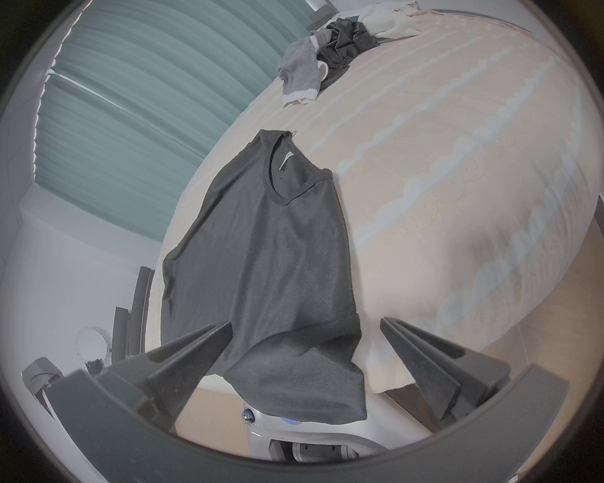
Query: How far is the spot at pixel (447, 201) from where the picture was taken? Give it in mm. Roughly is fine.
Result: 86 millimeters from the camera.
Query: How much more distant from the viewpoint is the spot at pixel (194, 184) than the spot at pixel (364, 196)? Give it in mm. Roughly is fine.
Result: 729 millimeters, approximately.
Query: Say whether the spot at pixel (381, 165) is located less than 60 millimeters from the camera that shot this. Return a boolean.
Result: False
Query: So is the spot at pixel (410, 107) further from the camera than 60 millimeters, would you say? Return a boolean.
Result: True
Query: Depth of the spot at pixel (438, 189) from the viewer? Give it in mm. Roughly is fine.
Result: Depth: 92 millimeters.
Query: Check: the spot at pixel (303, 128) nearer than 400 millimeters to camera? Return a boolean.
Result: True
